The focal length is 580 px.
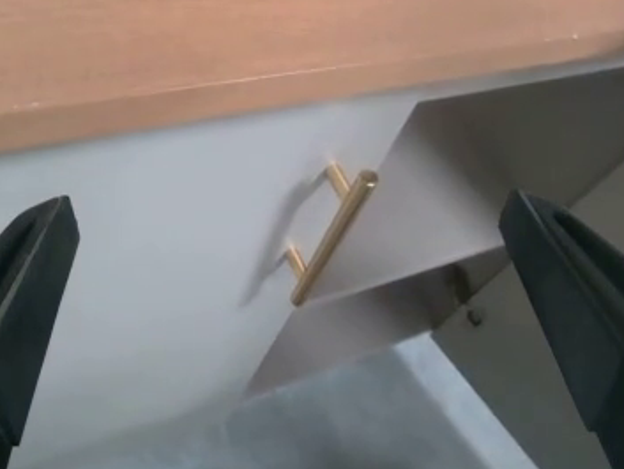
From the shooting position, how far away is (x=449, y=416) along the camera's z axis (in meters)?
1.063

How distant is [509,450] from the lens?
1.063 metres

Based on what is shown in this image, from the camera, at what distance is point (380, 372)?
1070 mm

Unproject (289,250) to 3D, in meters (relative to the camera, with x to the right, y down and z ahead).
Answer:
(-0.018, 0.012, 0.434)

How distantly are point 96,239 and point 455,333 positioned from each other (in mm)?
824

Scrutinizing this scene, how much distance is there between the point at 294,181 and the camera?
34.9cm

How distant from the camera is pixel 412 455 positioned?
3.273ft

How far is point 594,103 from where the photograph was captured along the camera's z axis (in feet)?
2.242

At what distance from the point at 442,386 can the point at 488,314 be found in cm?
21.6

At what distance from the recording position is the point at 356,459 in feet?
3.160

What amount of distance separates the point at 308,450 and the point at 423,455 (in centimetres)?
20.4

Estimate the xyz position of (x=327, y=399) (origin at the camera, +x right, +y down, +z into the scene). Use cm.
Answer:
(2.6, 28.7, 100.9)

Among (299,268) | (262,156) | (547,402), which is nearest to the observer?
(262,156)

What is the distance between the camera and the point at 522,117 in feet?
2.539

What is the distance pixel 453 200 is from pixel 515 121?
0.138 meters

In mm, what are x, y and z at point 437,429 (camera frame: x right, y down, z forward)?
(219, 344, 1042)

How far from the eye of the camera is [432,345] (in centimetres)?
113.3

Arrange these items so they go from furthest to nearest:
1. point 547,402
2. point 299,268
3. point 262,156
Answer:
point 547,402 → point 299,268 → point 262,156

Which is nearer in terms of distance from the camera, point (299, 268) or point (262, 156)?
point (262, 156)

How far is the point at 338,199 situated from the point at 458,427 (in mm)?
822

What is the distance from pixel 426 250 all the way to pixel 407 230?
3.3 cm

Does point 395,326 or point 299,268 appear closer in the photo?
point 299,268
